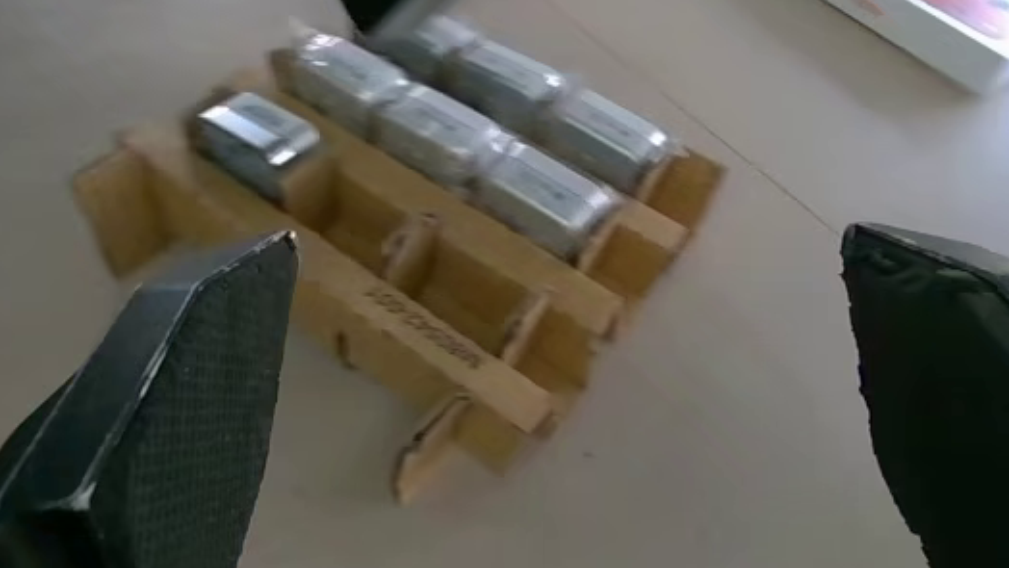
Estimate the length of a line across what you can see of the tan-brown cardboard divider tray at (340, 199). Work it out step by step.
Real size ≈ 17.2 cm
Endpoints: (209, 96), (582, 389)
Apparent size = √((582 − 209)² + (389 − 96)²) = 474 px
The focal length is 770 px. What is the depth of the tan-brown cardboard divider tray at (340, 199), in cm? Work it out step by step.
Distance = focal length × real size / apparent size = 770 × 17.2 / 474 = 27.9 cm
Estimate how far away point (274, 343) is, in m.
0.093
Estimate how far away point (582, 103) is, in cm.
30.5
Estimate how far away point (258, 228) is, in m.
0.254
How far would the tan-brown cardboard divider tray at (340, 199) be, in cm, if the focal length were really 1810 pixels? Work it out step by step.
Distance = focal length × real size / apparent size = 1810 × 17.2 / 474 = 65.7 cm
